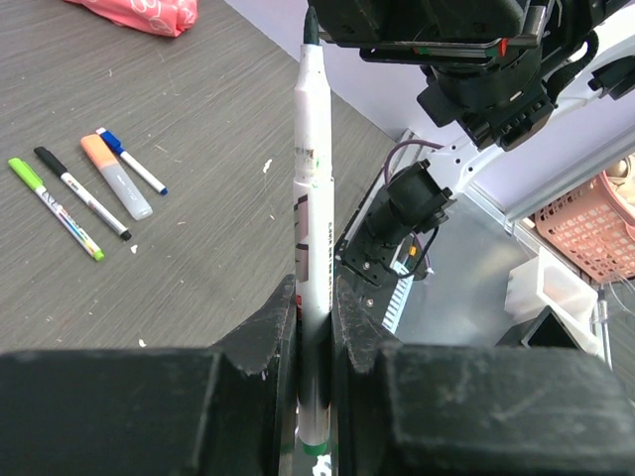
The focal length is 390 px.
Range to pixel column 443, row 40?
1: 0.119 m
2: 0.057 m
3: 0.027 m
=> 1
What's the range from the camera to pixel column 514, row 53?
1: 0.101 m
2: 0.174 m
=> 2
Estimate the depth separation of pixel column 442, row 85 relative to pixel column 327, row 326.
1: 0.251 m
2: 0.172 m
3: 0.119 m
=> 3
